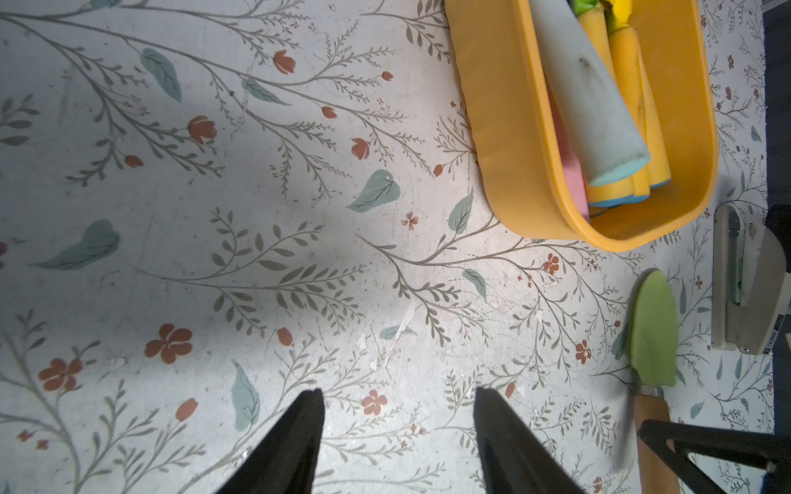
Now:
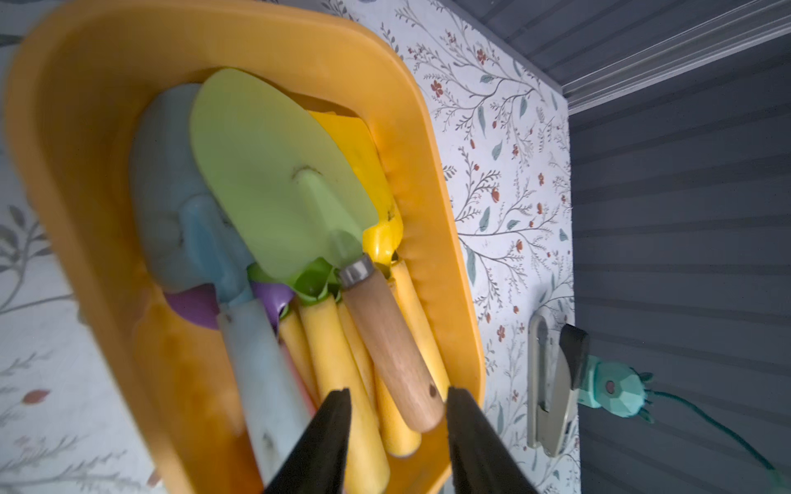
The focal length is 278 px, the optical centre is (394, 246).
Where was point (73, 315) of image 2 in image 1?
[405, 31]
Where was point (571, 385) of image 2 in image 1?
[787, 267]
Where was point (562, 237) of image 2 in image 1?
[755, 137]
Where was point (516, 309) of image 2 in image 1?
hidden
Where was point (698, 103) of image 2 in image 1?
out of view
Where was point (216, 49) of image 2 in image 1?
out of view
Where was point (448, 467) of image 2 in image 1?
[686, 217]
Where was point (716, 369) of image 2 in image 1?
out of view
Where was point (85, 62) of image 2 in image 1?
out of view
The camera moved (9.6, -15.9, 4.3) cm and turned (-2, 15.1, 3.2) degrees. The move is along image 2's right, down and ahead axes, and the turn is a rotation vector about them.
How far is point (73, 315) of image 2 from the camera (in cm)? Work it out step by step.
Match in image 1: (405, 31)
Lens distortion: small, but non-square pixels can throw off triangulation
Depth ≈ 12.1 cm
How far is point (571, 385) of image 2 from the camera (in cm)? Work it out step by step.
Match in image 1: (787, 267)
Lens distortion: small, but non-square pixels can throw off triangulation
Depth ≈ 31.6 cm
